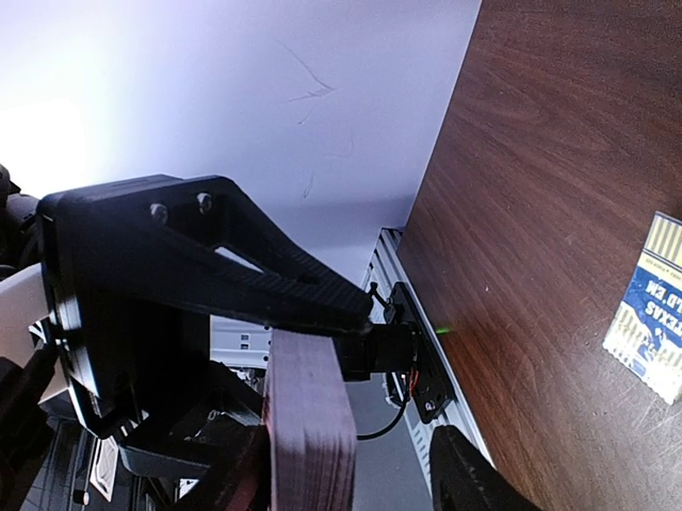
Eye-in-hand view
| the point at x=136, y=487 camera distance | 333.3cm. |
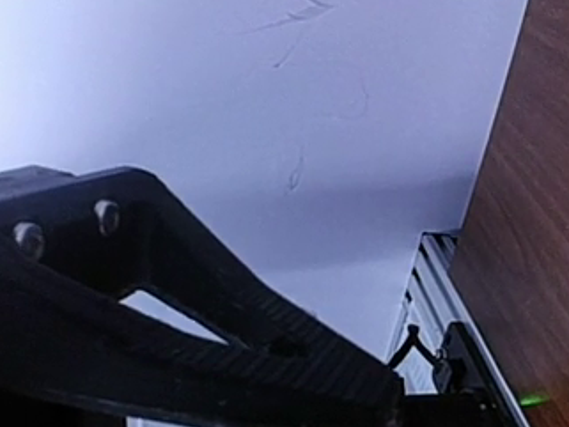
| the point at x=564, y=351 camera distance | 34.1cm. |
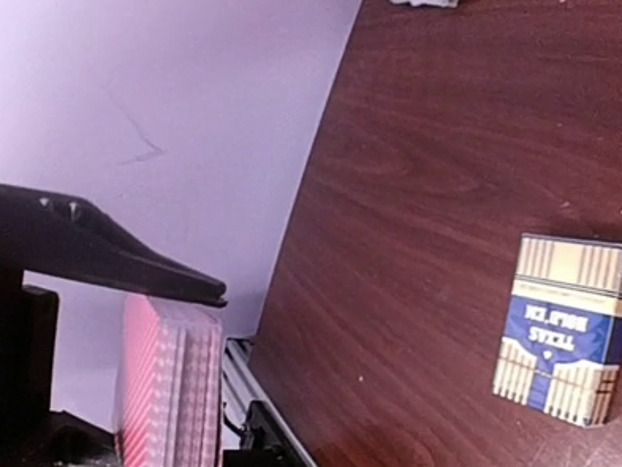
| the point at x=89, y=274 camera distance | 14.8cm. |
